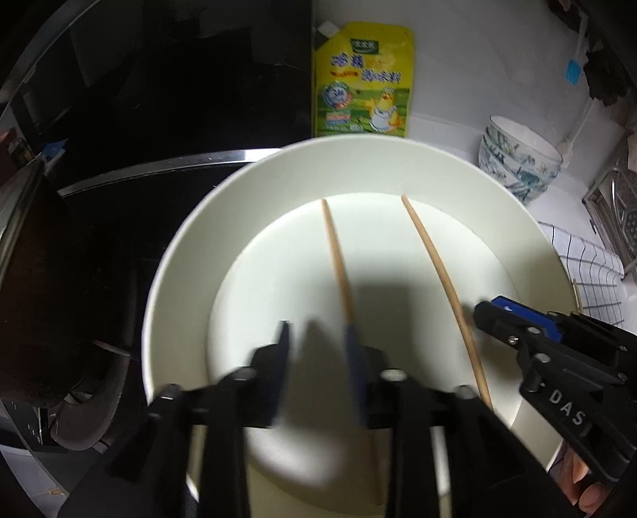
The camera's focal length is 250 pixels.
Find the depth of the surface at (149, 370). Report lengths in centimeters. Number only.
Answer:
8.7
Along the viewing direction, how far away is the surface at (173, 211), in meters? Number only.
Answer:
0.237
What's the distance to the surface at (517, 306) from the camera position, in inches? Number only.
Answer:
4.6
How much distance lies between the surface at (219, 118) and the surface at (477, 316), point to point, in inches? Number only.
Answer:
12.4
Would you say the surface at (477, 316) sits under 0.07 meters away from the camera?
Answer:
no
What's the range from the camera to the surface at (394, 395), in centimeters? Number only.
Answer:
7.2
